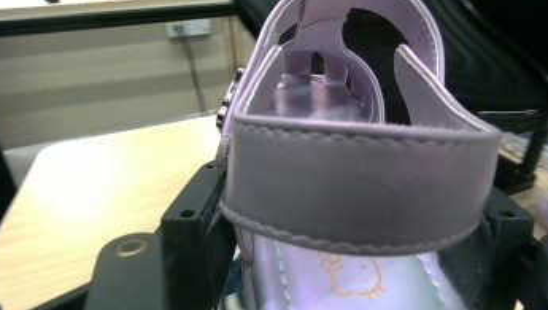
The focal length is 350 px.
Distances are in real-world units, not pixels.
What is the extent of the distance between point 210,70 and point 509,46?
1226 mm

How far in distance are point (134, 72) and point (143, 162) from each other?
1.037 m

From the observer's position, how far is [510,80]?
0.336 metres

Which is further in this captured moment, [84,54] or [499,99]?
[84,54]

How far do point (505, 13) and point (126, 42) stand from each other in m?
1.260

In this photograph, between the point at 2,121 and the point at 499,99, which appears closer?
the point at 499,99

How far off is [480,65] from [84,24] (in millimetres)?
1125

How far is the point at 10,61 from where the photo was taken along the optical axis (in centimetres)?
122.9

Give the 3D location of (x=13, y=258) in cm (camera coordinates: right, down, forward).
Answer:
(-23.7, 9.5, 33.0)

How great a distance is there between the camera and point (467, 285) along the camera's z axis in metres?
0.074

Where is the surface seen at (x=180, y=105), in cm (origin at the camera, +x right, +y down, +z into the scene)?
(-39.0, -20.6, 148.3)

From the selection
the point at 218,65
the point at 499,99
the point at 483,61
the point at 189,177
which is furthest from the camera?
the point at 218,65

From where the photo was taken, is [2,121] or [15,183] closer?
[15,183]

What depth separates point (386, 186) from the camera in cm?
5.6

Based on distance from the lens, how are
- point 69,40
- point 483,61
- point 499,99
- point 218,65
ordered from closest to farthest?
1. point 499,99
2. point 483,61
3. point 69,40
4. point 218,65

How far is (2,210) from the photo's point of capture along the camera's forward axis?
3.775ft

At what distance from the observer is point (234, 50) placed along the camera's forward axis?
142.9cm

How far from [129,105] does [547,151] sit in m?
1.392

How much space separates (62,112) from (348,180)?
155.5 centimetres

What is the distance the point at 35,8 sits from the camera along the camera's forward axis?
1.063 m

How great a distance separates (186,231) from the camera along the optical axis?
70mm

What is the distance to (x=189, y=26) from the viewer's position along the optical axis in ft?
4.390

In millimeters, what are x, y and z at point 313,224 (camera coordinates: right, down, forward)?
(7, 12, 59)
